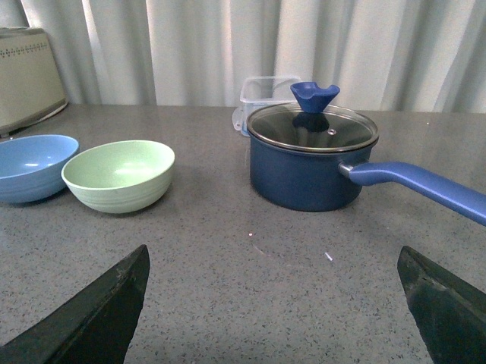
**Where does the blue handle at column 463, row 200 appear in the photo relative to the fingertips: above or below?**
above

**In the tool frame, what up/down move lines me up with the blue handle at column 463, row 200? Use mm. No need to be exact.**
60 mm down

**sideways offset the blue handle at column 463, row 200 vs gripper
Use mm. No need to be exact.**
167 mm to the right

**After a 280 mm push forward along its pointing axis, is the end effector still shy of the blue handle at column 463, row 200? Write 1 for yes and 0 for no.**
0

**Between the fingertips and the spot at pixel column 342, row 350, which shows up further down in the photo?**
the spot at pixel column 342, row 350

